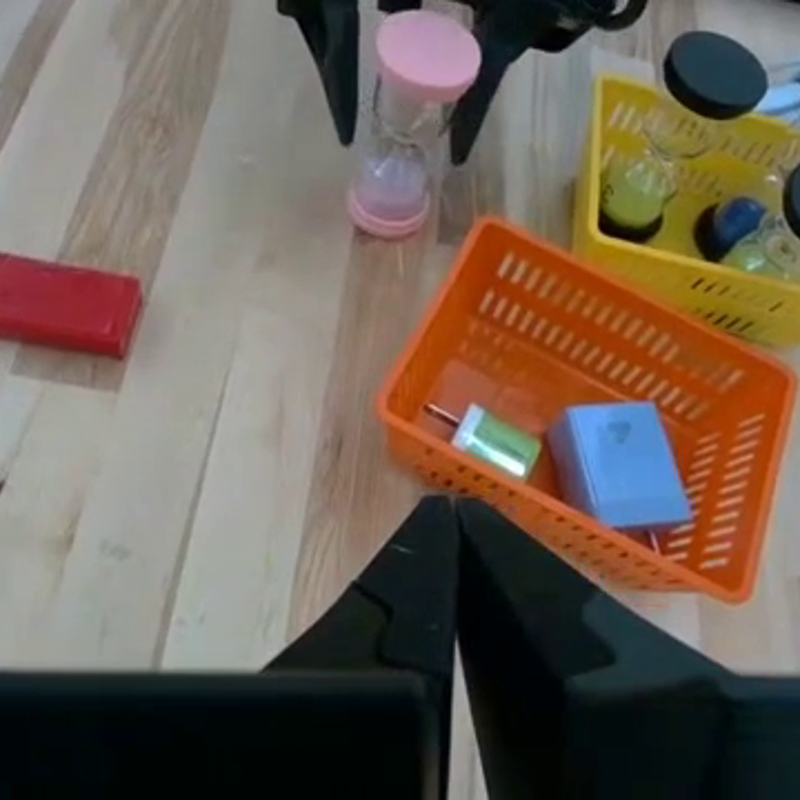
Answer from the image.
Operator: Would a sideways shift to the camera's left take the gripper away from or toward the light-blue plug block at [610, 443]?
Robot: Away from
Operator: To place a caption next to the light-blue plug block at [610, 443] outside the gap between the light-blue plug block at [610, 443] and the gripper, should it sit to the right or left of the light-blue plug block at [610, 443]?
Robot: Right
